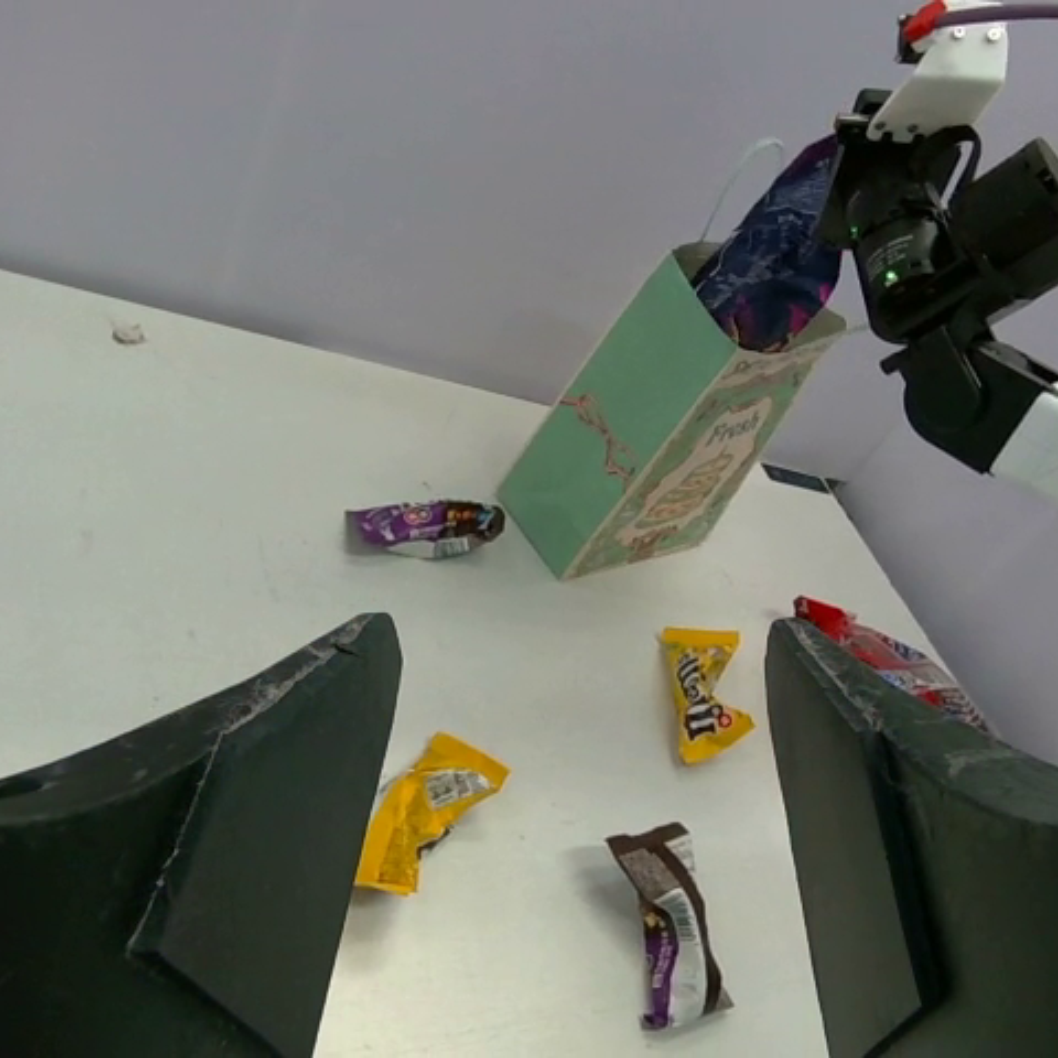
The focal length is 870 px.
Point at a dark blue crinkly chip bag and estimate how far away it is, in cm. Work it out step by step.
Location: (770, 276)
Opposite edges: (750, 210), (835, 283)
Size in the image = √((835 - 750)² + (283 - 210)²) = 112 px
Actual size ≈ 7.8 cm
Distance = focal length · actual size / size in the image = 870 · 7.8 / 112 = 60.6 cm
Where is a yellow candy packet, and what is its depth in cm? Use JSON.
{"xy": [452, 776], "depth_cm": 52.6}
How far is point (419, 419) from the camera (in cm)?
81.8
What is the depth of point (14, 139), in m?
0.634
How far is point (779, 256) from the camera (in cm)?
59.0
